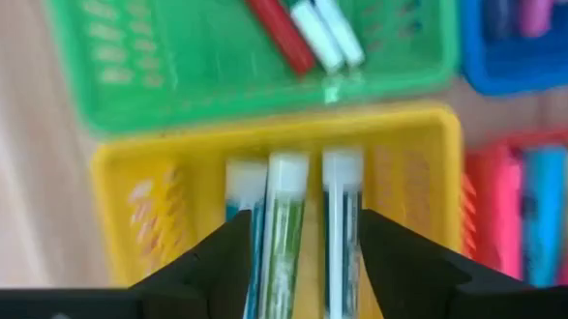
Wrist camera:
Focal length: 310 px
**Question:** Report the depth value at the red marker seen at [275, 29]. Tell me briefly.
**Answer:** About 0.134 m.

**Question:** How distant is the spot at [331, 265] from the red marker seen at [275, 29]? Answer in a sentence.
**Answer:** I'd say 0.105 m.

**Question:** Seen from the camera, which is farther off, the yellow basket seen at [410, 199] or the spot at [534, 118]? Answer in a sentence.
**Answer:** It would be the spot at [534, 118].

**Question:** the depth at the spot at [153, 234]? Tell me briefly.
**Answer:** Roughly 0.115 m.

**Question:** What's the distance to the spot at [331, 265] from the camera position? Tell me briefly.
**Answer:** Maybe 0.138 m.

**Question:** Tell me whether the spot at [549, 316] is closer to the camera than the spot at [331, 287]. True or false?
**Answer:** True.

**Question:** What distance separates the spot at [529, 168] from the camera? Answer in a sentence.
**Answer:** It's roughly 0.142 m from the lens.

